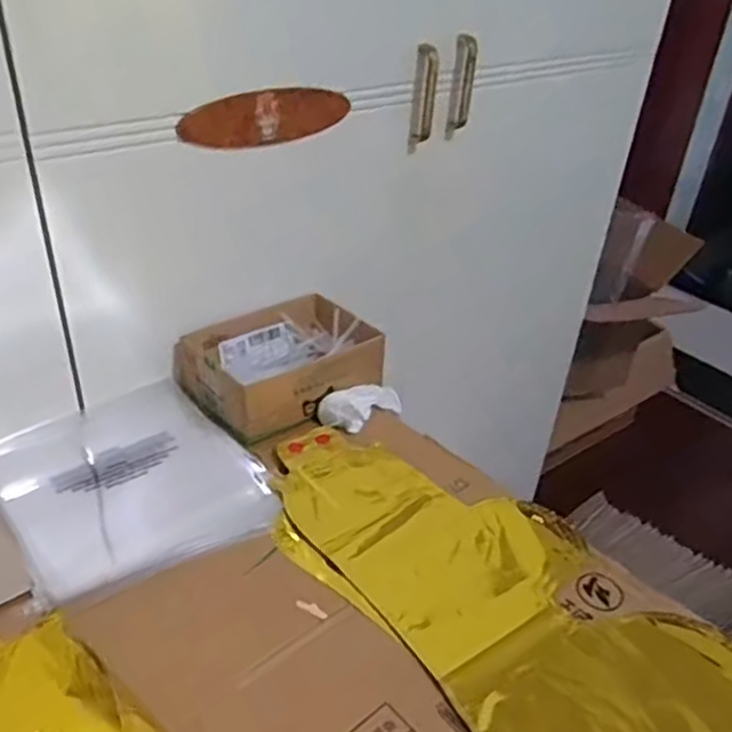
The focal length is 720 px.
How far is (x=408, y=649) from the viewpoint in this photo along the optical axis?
0.531m

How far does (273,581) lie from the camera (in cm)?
56.6

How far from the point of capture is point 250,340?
0.819 metres

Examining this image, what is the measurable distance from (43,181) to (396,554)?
430mm

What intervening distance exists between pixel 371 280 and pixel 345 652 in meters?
1.132

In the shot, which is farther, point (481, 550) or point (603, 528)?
point (603, 528)

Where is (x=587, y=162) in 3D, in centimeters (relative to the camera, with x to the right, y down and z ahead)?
(36.5, -33.3, 121.6)

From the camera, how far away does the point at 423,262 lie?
5.029 feet

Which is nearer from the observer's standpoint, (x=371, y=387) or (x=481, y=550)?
(x=481, y=550)

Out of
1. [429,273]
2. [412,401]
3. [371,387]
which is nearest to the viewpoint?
[371,387]

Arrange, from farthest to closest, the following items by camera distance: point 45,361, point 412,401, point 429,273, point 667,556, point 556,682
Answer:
point 412,401 > point 429,273 > point 667,556 > point 45,361 > point 556,682

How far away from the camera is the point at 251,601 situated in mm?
543

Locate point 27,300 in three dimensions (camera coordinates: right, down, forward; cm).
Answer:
(-30.4, -5.8, 65.2)

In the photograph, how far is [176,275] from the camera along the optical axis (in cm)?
75.3

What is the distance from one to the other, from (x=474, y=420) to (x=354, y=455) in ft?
3.258

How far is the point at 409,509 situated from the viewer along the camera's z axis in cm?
64.6

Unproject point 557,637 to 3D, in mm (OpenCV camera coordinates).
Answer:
(147, 208, 544)

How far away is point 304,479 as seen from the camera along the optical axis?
66.9 cm

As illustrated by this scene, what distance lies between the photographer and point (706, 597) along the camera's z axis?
957 millimetres

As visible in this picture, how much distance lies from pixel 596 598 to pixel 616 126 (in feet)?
2.773

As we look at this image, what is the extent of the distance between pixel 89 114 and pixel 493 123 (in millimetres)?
811

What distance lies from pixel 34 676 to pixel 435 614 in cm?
29.3

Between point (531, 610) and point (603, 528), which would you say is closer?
point (531, 610)
